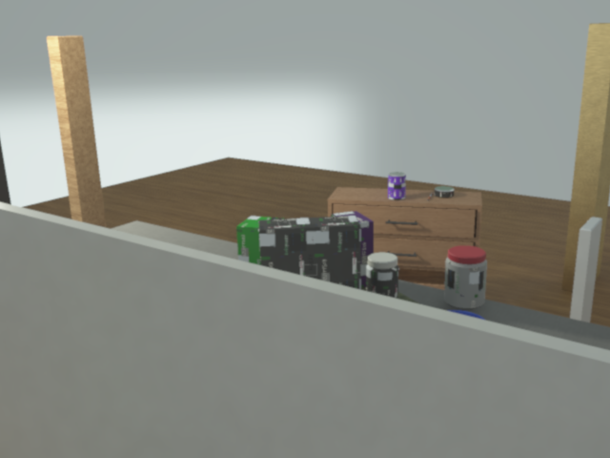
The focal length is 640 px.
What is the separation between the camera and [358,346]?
22.77 inches

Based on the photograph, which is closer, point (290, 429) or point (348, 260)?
point (290, 429)

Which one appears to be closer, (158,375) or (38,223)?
(158,375)

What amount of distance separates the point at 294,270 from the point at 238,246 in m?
0.150

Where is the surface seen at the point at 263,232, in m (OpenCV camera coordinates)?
(-0.069, 0.006, 1.073)

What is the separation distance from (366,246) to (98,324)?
65.6cm

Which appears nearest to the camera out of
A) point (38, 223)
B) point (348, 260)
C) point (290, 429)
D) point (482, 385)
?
point (482, 385)

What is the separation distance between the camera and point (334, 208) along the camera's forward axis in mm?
2730

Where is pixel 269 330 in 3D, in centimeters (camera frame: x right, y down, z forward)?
(-3.6, 10.2, 64.2)

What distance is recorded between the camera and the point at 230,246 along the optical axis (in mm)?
1659

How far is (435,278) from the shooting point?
2.793 meters

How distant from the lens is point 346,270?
110.7 centimetres

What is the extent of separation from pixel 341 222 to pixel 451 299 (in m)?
0.313

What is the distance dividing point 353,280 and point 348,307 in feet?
1.776

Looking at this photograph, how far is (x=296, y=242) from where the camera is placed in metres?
1.083

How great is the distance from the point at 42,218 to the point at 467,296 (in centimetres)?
78.3

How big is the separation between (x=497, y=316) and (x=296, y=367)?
69.9 centimetres

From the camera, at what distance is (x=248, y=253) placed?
119.6 centimetres

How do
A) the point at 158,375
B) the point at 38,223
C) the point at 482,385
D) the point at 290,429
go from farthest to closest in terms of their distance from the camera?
1. the point at 38,223
2. the point at 158,375
3. the point at 290,429
4. the point at 482,385

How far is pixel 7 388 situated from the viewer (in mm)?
1026

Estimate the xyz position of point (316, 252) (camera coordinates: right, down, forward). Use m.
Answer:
(0.021, 0.040, 1.092)

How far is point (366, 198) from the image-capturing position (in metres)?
2.728

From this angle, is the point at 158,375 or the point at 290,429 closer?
the point at 290,429
